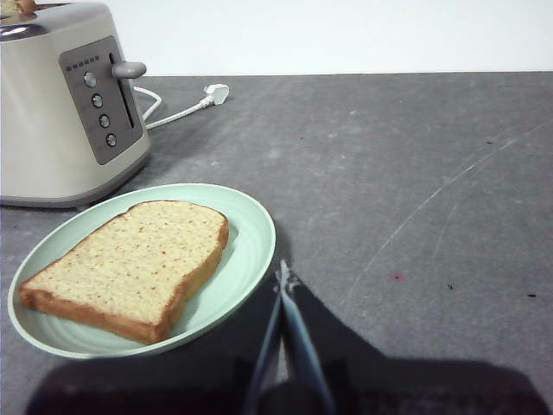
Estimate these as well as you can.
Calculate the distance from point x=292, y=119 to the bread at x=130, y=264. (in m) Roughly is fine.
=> 0.36
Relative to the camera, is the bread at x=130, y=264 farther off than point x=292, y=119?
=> No.
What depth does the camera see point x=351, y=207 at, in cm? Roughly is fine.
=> 38
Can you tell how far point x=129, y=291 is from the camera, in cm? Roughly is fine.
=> 27
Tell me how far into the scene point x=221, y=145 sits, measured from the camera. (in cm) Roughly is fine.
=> 52
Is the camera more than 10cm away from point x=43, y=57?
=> Yes.
